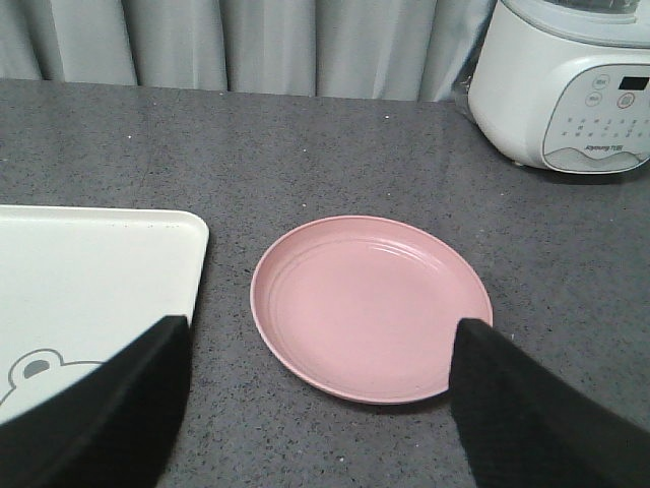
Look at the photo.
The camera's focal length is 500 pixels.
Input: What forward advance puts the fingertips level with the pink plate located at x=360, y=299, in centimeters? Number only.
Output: 28.2
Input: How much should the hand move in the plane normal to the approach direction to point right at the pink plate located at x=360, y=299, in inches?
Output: right 1.4, then down 5.6
